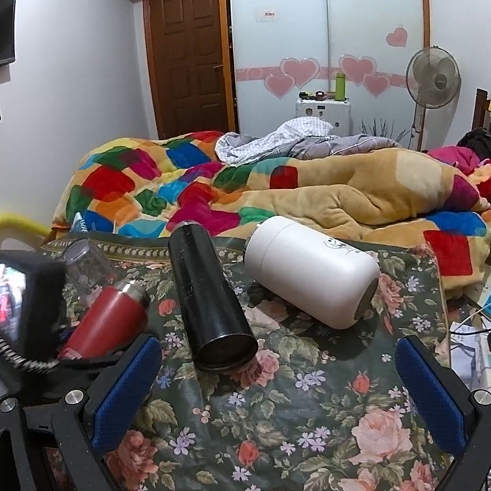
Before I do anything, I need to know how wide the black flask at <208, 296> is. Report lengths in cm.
My estimate is 6 cm.
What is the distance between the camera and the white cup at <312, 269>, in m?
Roughly 0.26 m.
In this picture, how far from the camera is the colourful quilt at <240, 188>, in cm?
The depth is 75 cm.
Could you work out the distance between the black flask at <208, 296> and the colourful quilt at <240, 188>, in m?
Approximately 0.55 m.
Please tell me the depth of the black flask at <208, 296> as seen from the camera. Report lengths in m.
Roughly 0.25 m.
